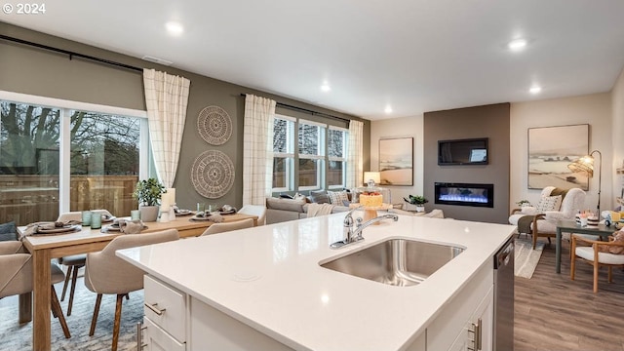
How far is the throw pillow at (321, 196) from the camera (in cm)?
612.1
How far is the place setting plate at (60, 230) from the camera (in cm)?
230.7
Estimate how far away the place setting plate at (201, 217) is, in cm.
299.8
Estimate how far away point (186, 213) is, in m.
3.307
